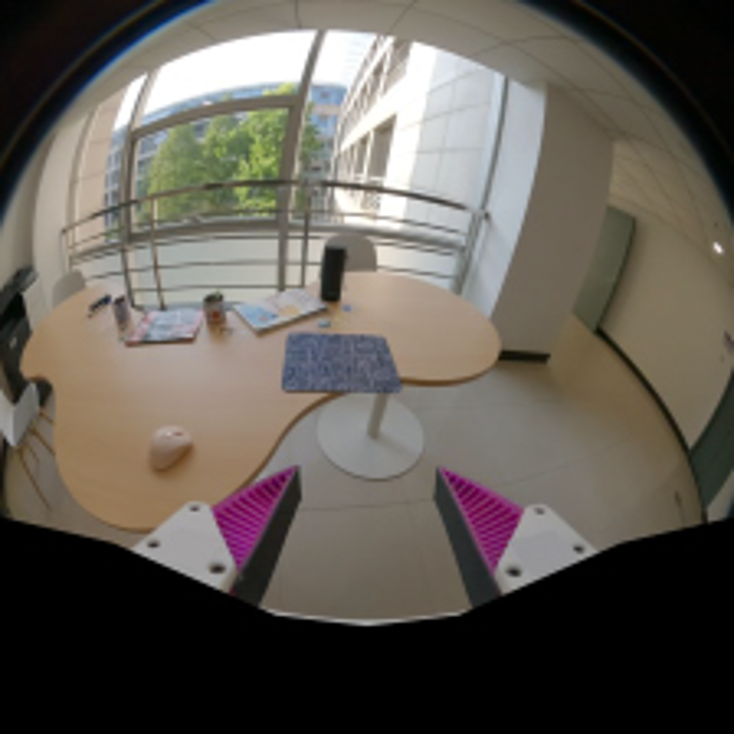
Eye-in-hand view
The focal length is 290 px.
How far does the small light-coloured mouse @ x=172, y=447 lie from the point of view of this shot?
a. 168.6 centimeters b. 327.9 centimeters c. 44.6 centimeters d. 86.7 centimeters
c. 44.6 centimeters
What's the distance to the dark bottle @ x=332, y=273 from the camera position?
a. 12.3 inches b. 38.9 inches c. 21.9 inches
b. 38.9 inches
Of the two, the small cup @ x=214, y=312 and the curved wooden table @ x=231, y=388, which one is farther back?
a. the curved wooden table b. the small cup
b. the small cup
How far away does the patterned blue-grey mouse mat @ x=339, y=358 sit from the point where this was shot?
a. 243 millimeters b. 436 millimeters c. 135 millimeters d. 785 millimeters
d. 785 millimeters
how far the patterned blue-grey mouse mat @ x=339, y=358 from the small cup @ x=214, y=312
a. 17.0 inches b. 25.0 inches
a. 17.0 inches
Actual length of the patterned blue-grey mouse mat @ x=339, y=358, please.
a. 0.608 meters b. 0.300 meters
b. 0.300 meters
